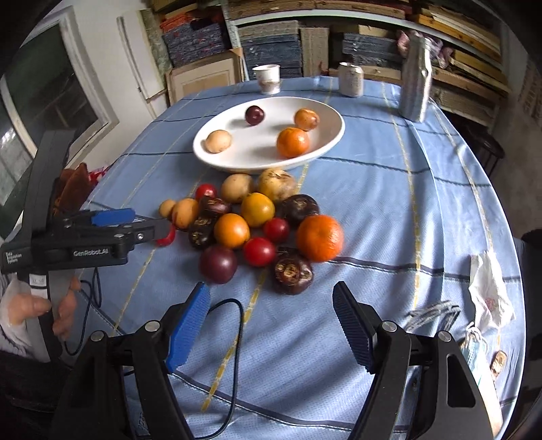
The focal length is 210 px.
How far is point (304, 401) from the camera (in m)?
0.129
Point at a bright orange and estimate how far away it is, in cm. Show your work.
Pixel: (320, 236)
Endpoints: (296, 238), (343, 238)
Apparent size = 343 - 296 = 47 px
Real size: about 4.4 cm
Depth = focal length * real size / apparent size = 210 * 4.4 / 47 = 19.7 cm
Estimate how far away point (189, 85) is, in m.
1.164
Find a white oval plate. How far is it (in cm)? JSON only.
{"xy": [253, 153], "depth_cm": 31.4}
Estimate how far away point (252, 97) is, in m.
0.502
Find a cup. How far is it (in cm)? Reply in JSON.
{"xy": [268, 73], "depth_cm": 44.2}
